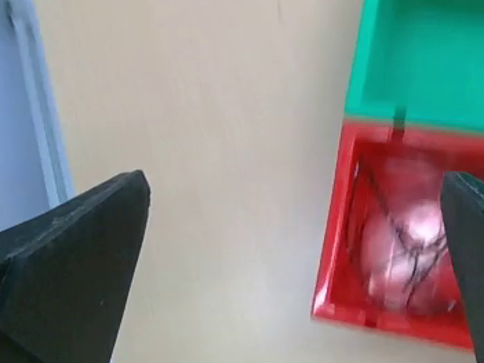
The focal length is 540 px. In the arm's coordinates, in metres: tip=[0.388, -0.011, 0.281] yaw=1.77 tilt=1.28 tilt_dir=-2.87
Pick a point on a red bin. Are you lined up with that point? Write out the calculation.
Red bin: pixel (421, 247)
Where the gripper would land if it went straight down: (389, 278)
Gap right in the image ≈ 0.025 m
Gap up in the image ≈ 0.021 m
Image right, in the arm's axes = (cos(yaw), sin(yaw)) = (cos(1.77), sin(1.77)) = (-0.198, 0.980)
Image up, in the arm's axes = (-sin(yaw), cos(yaw)) = (-0.980, -0.198)
Move = gap right · image right + gap up · image up = 0.025 · (-0.198, 0.980) + 0.021 · (-0.980, -0.198) = (-0.026, 0.020) m
New position = tip + move = (0.388, -0.011) + (-0.026, 0.020) = (0.362, 0.009) m
Length of the move = √((-0.026)² + 0.020²) = 0.033 m
Lined up (within 0.02 m)? 0.033 ≥ 0.02, so no
